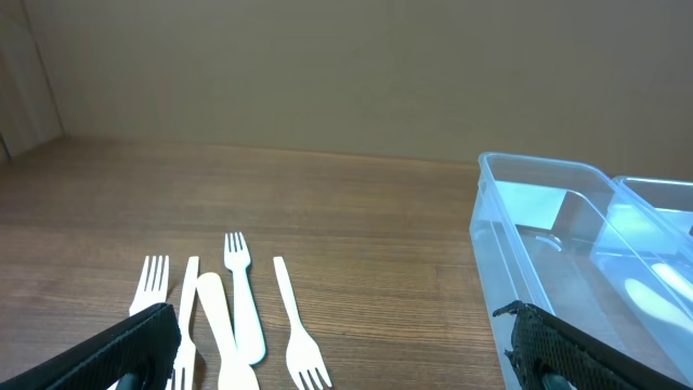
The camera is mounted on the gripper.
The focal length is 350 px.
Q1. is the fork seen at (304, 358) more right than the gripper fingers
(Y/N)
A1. N

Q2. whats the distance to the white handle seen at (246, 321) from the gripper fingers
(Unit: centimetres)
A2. 22.6 cm from the fingertips.

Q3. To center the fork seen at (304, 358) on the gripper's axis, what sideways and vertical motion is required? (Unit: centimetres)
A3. The in-plane displacement from the gripper axis to the fork seen at (304, 358) amounts to 3.2 cm left and 15.8 cm down.

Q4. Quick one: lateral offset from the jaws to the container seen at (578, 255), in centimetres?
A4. 27.1 cm right to line up with the container seen at (578, 255).

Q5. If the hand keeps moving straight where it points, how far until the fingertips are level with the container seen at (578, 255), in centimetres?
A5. Looks like 26.6 cm.

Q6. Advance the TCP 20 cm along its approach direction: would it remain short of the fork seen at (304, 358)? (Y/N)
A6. N

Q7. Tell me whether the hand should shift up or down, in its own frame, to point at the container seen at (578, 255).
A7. For pointing at the container seen at (578, 255), the required vertical shift in the gripper's own frame is down.

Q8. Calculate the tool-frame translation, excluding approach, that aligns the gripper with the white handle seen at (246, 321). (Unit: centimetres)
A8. To line the gripper up with the white handle seen at (246, 321) in its own frame, it should move 8.4 cm left and 15.0 cm down.

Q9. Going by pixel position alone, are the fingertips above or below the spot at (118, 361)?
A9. In the photo, the fingertips are above the spot at (118, 361).

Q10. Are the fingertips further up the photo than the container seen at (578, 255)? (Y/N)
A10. N.

